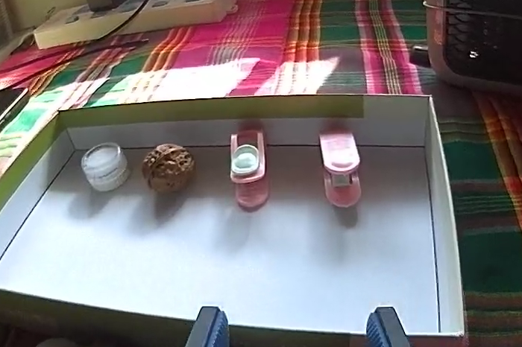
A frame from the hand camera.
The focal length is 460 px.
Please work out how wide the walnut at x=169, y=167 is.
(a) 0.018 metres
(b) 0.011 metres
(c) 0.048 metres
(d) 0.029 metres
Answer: d
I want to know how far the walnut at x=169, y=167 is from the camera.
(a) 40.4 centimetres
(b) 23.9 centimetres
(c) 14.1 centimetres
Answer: b
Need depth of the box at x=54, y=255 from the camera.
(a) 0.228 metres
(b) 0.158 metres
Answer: a
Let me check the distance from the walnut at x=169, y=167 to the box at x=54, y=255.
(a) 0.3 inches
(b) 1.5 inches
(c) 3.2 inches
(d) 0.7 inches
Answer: c
